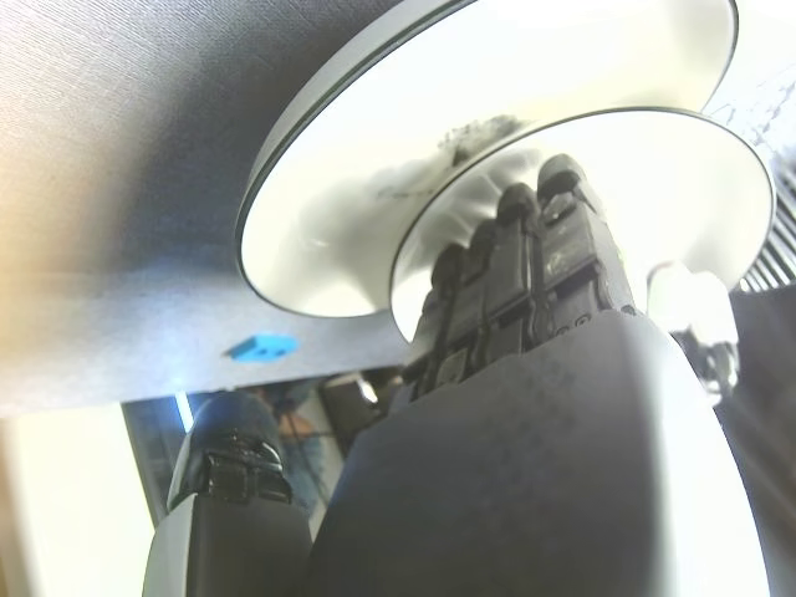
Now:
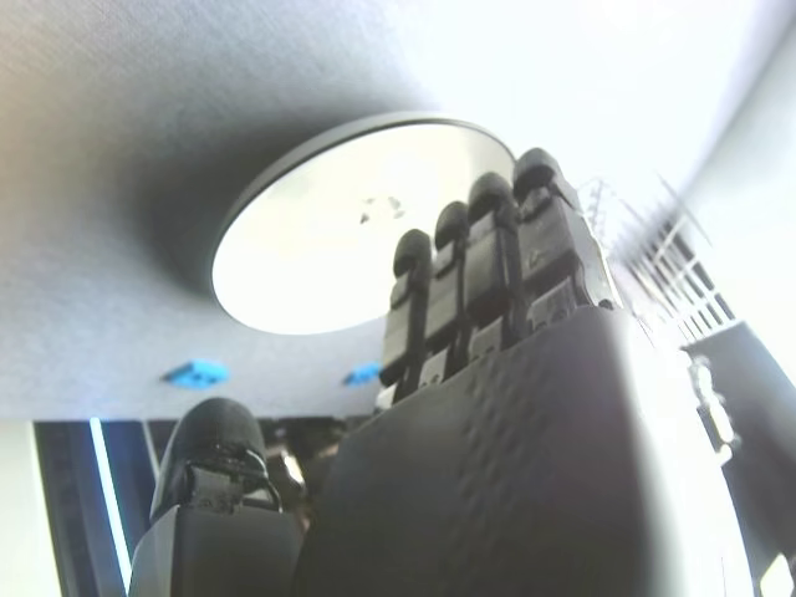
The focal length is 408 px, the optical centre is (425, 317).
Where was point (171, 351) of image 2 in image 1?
[227, 329]
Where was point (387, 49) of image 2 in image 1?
out of view
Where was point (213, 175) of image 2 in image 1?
[231, 91]
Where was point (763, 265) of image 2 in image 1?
out of view
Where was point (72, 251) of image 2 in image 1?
[49, 232]
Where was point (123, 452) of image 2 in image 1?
[207, 401]
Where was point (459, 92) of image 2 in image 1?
out of view
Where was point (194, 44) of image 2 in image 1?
out of view
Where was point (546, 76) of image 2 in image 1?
out of view
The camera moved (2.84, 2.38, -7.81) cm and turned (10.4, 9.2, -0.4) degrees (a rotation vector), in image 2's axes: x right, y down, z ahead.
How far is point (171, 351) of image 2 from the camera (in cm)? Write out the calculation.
Same point in image 1: (227, 329)
Lens distortion: small
Corrected for the turn = (227, 329) rotated by (-10.4, -9.2, 0.4) degrees = (132, 408)
Shift in y = 408 − 351 = 57 px
Pixels from centre = 408 − 317 = 91 px
Depth = (focal length × move down − pixels from centre × move ahead) / shift = (408 × 2.38 − 91 × (-7.81)) / 57 = (971.04 − (-710.71)) / 57 = 1681.75 / 57 = 29.5 cm
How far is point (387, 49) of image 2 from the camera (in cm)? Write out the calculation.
Same point in image 1: out of view, so can't triangulate
Depth by eye ≈ 16.5 cm
